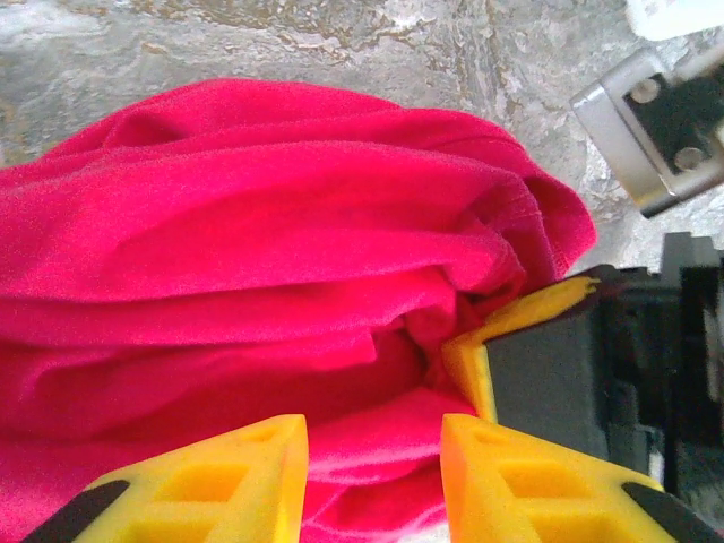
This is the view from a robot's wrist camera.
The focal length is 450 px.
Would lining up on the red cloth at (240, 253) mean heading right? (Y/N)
N
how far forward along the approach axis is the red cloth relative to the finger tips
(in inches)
1.8 inches
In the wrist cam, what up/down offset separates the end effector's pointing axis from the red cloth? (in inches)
up 0.9 inches
